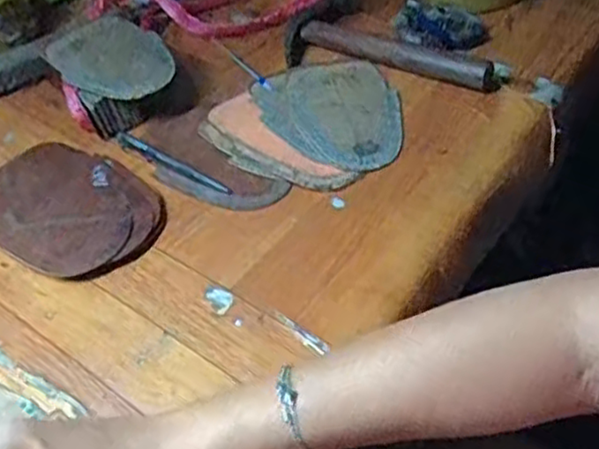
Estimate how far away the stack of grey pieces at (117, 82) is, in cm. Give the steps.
Endpoints: (73, 28), (140, 122)
True size ≈ 10.5 cm
Size in pixels = sqrt((140 - 73)^2 + (122 - 28)^2) = 115 px
Focal length ≈ 700 px
Depth = focal length * true size / size in pixels = 700 * 10.5 / 115 = 63.9 cm
